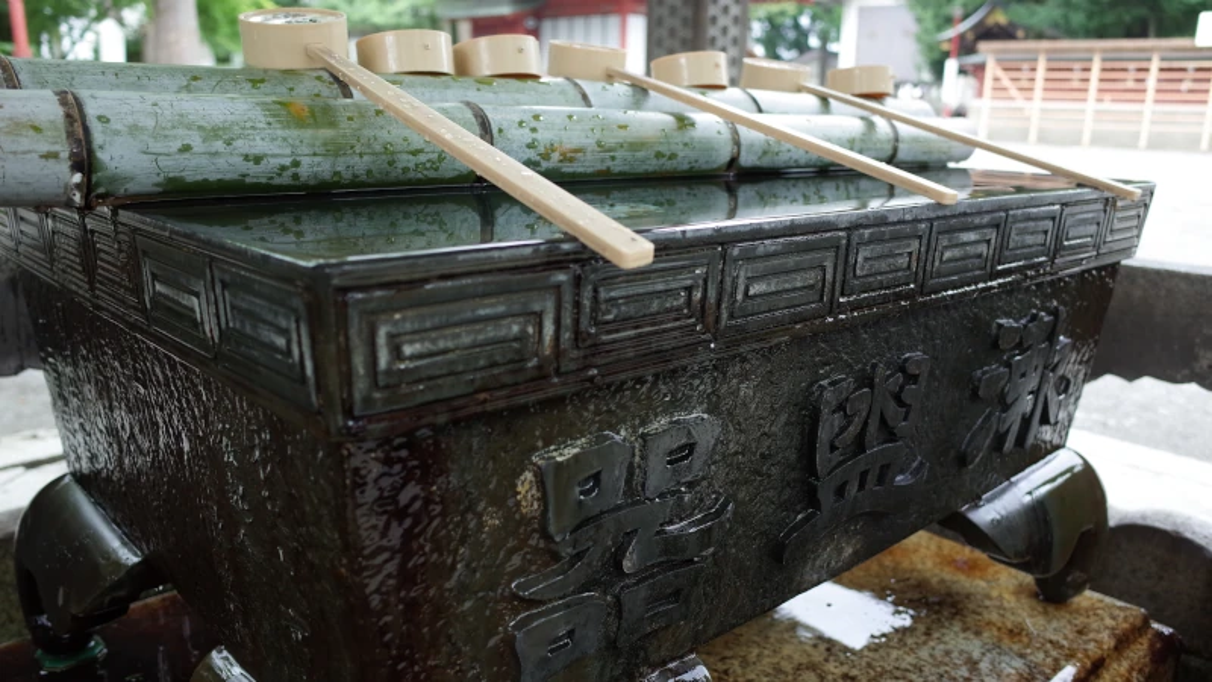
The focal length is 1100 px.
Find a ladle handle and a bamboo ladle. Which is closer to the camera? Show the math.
Ladle handle: pixel (794, 138), depth ≈ 95.9 cm
Bamboo ladle: pixel (461, 144), depth ≈ 72.6 cm
Depths: 72.6 < 95.9
Answer: bamboo ladle
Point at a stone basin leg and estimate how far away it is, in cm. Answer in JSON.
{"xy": [73, 573], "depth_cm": 101.6}
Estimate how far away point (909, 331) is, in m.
0.991
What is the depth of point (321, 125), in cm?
79.4
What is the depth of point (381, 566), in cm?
67.7
